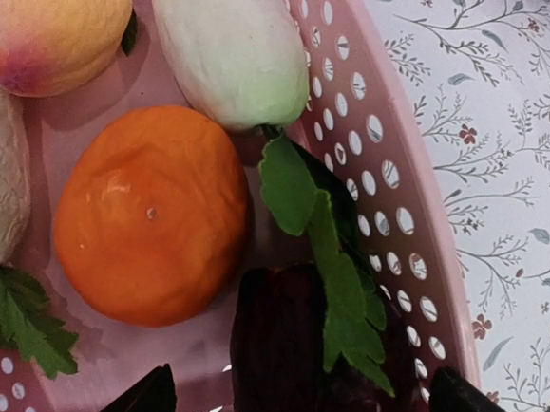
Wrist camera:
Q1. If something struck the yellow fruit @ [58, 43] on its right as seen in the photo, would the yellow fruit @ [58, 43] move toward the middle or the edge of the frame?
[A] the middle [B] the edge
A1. B

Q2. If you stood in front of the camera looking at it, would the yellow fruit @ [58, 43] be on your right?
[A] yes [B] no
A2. A

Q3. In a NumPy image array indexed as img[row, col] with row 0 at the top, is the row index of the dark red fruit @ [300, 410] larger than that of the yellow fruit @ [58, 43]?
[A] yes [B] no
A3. A

